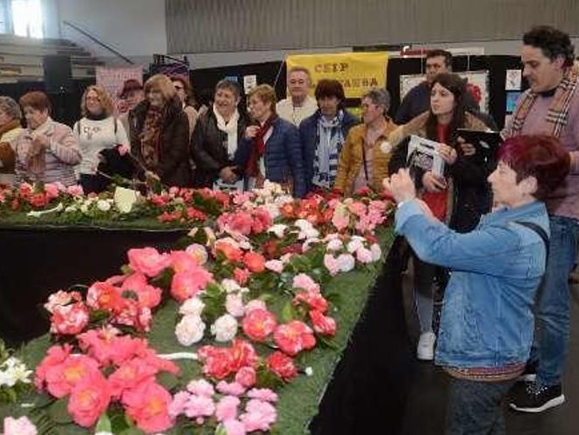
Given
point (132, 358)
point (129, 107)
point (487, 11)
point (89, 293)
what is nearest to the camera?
point (132, 358)

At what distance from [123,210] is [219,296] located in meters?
1.74

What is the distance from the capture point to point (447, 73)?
9.79ft

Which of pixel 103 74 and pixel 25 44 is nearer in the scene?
pixel 103 74

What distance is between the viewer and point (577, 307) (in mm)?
4201

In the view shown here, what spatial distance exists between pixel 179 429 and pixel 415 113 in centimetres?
310

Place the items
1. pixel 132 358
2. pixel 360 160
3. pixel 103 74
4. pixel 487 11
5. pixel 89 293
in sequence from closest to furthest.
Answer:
pixel 132 358 < pixel 89 293 < pixel 360 160 < pixel 103 74 < pixel 487 11

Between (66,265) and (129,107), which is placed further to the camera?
(129,107)

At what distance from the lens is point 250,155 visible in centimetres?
420

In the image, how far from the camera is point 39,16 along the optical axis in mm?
17611

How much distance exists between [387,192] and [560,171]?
4.53 feet

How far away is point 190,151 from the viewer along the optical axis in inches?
172

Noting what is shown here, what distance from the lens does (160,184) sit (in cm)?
358

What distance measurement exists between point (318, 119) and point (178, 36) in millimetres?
13322

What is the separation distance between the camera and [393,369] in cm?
253

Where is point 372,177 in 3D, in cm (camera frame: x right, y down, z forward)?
(45, -22, 372)

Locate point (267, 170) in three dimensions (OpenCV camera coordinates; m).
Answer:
(-0.14, -0.29, 4.19)

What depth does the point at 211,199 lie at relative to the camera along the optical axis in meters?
3.25

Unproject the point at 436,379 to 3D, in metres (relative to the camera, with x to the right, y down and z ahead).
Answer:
(0.67, 0.73, 3.11)

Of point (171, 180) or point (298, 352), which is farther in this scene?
point (171, 180)

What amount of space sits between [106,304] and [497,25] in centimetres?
1453

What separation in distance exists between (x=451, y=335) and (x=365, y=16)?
47.3 ft

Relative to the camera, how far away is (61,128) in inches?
161
